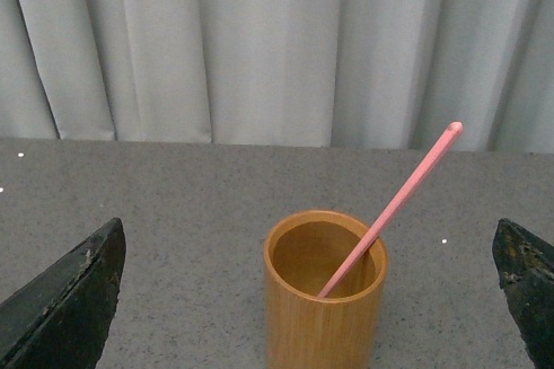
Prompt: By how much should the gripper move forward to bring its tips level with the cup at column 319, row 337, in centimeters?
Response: 10.5 cm.

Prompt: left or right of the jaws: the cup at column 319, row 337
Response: Right.

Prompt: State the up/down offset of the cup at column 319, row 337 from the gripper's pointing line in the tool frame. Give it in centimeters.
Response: 18.8 cm down.

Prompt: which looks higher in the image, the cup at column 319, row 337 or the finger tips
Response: The finger tips.

